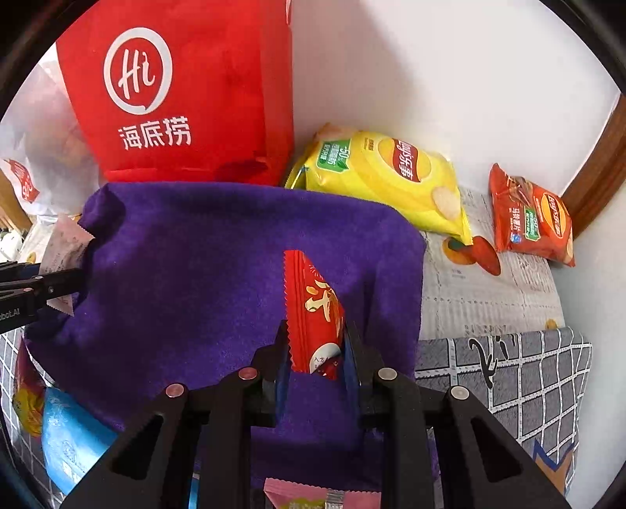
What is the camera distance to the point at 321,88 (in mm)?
210

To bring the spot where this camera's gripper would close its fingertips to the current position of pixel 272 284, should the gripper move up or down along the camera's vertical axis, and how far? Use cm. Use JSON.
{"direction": "up", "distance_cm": 2.3}

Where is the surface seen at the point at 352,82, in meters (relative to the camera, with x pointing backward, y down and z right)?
(-0.200, -0.194, 0.037)

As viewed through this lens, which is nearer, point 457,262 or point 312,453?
point 312,453

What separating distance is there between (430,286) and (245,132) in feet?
0.633

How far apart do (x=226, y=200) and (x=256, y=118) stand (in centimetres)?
8.0

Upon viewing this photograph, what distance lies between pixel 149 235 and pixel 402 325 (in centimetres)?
23.6

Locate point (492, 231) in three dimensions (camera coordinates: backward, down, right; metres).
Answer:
(-0.243, -0.043, 0.221)

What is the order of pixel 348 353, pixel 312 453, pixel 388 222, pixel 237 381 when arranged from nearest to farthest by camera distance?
pixel 237 381, pixel 348 353, pixel 312 453, pixel 388 222

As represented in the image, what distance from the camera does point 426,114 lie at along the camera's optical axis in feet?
0.712

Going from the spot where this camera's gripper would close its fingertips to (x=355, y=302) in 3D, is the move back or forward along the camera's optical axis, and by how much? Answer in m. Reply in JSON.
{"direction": "forward", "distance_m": 0.040}

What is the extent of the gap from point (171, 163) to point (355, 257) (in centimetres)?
18.6

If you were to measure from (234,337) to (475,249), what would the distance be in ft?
0.819

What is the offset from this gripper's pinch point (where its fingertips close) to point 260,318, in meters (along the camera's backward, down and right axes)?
(-0.035, 0.000, -0.041)

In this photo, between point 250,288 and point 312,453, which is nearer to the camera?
point 312,453

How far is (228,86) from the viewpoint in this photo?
4.74 inches

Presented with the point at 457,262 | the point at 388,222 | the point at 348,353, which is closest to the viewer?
the point at 348,353

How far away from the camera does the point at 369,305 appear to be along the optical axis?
167mm

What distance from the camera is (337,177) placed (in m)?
0.198

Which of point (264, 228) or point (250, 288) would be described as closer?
point (250, 288)

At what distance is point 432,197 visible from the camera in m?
0.206

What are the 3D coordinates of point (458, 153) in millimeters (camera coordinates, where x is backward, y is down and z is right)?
(-249, -145, 183)

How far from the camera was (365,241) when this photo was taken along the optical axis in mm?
188

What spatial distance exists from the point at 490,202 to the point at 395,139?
173 millimetres

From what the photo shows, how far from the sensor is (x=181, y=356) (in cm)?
14.2

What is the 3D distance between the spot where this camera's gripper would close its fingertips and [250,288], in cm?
7.1

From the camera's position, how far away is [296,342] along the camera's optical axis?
0.089 metres
